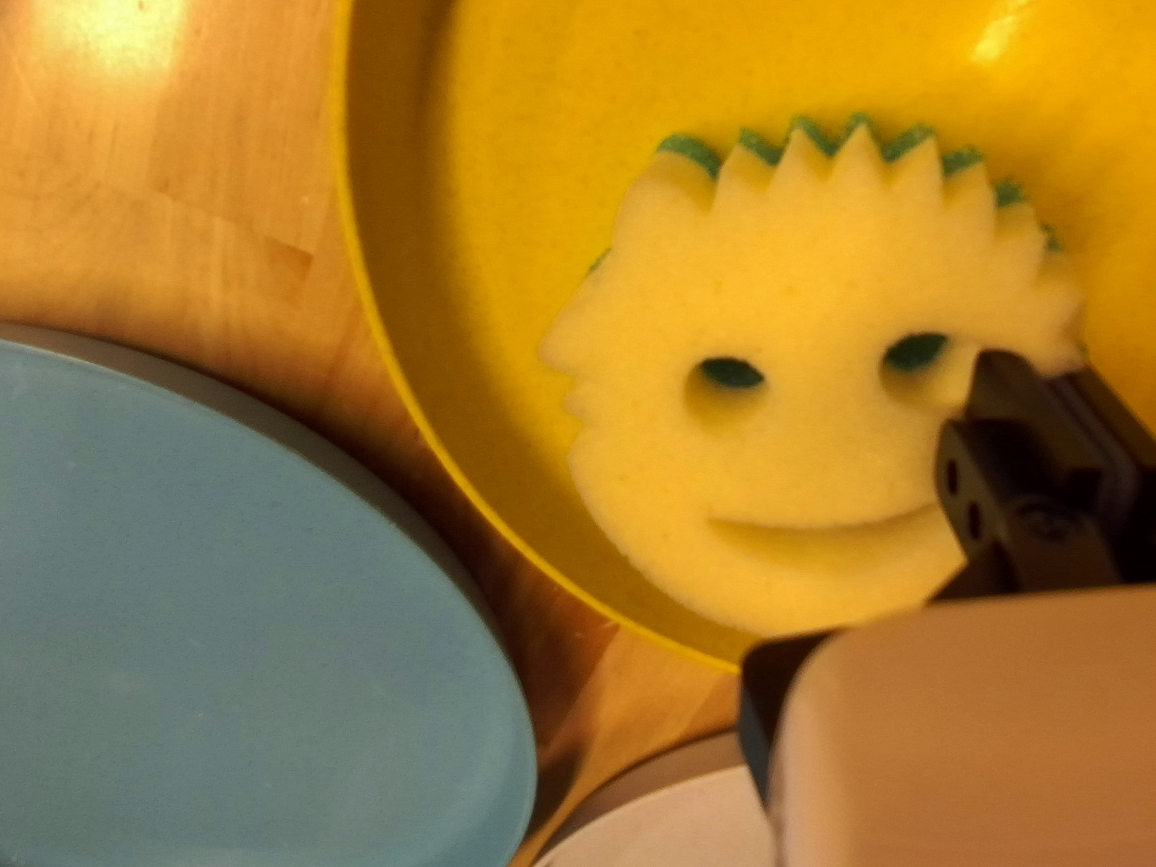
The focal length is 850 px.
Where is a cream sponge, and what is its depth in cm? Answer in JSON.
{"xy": [820, 266], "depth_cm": 14.5}
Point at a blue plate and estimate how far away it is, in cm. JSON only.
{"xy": [221, 697], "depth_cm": 25.8}
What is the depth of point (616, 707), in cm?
26.2
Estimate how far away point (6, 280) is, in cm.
18.9
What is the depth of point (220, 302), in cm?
19.2
